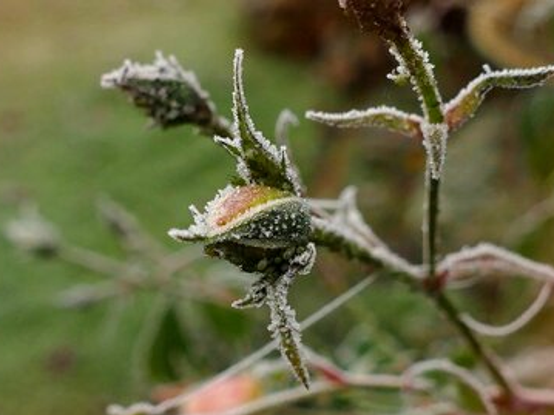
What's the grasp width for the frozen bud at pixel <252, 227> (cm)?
1.3 cm.
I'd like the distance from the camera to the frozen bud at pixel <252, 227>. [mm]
219 mm.
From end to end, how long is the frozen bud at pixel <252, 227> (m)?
0.021 m.
